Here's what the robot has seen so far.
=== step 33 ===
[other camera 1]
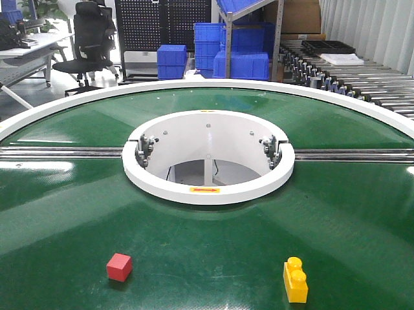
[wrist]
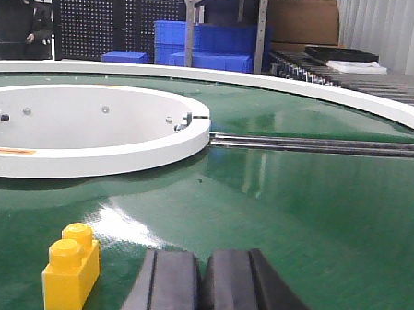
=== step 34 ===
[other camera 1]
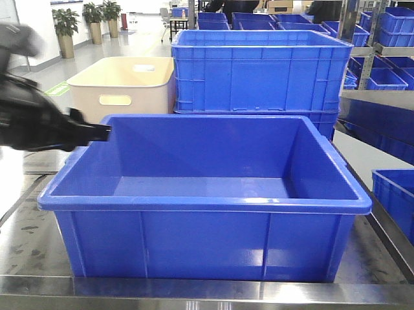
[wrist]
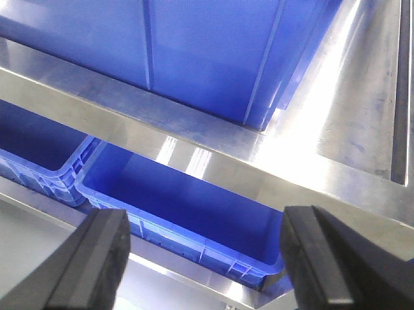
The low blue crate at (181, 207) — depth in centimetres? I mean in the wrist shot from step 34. 76 cm
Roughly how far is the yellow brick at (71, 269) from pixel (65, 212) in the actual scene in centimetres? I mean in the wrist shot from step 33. 19 cm
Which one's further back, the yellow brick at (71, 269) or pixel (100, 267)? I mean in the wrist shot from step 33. Pixel (100, 267)
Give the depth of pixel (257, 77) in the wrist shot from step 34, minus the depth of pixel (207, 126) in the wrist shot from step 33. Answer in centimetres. -63 cm
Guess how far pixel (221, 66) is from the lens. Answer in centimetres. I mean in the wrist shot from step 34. 27 cm
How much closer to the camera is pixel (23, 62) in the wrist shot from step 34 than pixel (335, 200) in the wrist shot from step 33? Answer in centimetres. 34 cm
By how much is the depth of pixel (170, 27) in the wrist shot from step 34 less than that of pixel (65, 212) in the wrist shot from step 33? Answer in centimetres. 30 cm
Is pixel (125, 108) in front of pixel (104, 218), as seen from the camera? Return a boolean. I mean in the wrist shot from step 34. False
